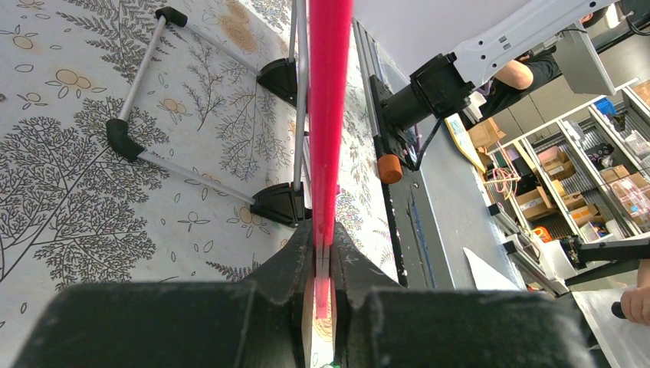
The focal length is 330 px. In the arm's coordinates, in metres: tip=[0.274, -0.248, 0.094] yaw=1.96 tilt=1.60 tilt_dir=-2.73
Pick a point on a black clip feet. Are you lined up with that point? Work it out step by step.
Black clip feet: pixel (278, 206)
Spot straight below the gripper: (219, 288)
Gap right in the image ≈ 0.025 m
Gap up in the image ≈ 0.068 m
Image right, in the arm's axes = (cos(yaw), sin(yaw)) = (cos(1.96), sin(1.96)) = (-0.379, 0.925)
Image up, in the arm's axes = (-sin(yaw), cos(yaw)) = (-0.925, -0.379)
Move = gap right × image right + gap up × image up = 0.025 × (-0.379, 0.925) + 0.068 × (-0.925, -0.379) = (-0.072, -0.003) m
Target = tip + move = (0.274, -0.248) + (-0.072, -0.003) = (0.202, -0.251) m
Distance to move = √((-0.072)² + (-0.003)²) = 0.072 m
Lined up (within 0.02 m)? 0.072 ≥ 0.02, so no
